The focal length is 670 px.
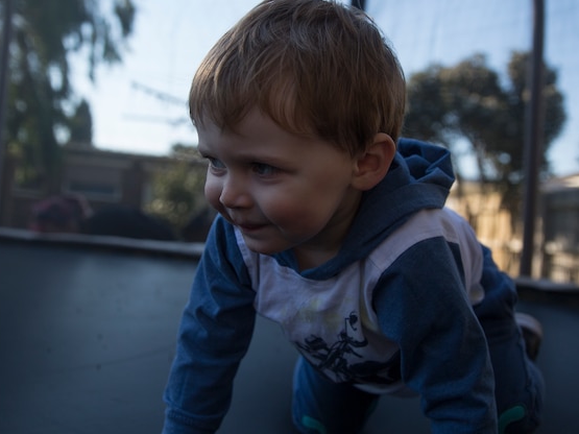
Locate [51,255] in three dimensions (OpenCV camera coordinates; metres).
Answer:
(-0.83, 0.13, 2.45)

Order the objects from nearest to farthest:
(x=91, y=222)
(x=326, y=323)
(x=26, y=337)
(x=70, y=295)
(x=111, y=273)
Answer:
(x=326, y=323) < (x=26, y=337) < (x=70, y=295) < (x=111, y=273) < (x=91, y=222)

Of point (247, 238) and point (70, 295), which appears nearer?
point (247, 238)

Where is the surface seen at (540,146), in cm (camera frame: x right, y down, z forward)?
(104, -29, 272)

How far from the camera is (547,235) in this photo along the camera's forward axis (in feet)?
11.6

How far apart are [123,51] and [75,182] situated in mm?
712

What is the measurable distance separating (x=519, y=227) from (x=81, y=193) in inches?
87.3

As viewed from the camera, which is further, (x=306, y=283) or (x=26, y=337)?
(x=26, y=337)

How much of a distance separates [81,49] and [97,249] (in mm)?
1268

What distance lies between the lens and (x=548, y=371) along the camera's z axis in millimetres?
1162

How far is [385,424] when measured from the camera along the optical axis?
0.89m

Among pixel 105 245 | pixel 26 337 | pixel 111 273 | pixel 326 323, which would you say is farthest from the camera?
pixel 105 245

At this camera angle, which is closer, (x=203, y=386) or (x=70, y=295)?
(x=203, y=386)

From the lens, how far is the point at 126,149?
11.0 ft

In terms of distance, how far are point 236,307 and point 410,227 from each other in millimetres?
211

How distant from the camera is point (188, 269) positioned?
2259 millimetres

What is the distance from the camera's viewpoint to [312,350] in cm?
72

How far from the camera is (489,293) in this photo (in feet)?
2.67

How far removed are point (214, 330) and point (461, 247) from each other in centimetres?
28

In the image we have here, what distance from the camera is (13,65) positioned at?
11.8 ft

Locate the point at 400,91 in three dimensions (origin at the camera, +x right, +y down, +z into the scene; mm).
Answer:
(103, -117, 622)

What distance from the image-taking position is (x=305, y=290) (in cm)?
69

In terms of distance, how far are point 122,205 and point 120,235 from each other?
0.84 feet
